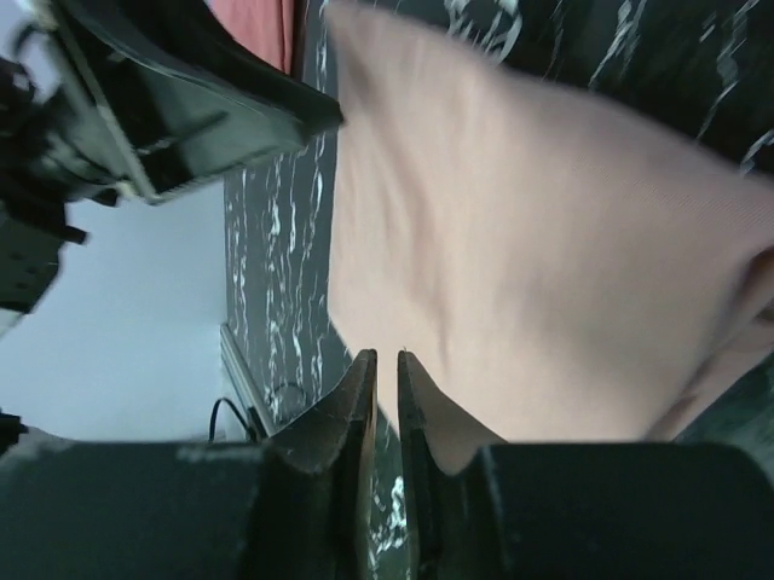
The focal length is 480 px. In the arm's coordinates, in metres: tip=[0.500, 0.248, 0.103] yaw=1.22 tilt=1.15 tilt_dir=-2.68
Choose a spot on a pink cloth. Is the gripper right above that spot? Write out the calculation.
Pink cloth: pixel (259, 24)
Where the gripper would land: (532, 327)
Error right in the picture ≈ -0.340 m
Error up in the picture ≈ 0.211 m
Picture right, in the arm's axes = (cos(yaw), sin(yaw)) = (cos(1.22), sin(1.22)) = (0.344, 0.939)
Picture up, in the arm's axes = (-sin(yaw), cos(yaw)) = (-0.939, 0.344)
Move = error right * picture right + error up * picture up = -0.340 * (0.344, 0.939) + 0.211 * (-0.939, 0.344) = (-0.315, -0.247) m
New position = tip + move = (0.500, 0.248) + (-0.315, -0.247) = (0.185, 0.001) m
Length of the move = sqrt((-0.315)^2 + (-0.247)^2) = 0.400 m
Lined up (within 0.02 m)? 0.400 >= 0.02, so no
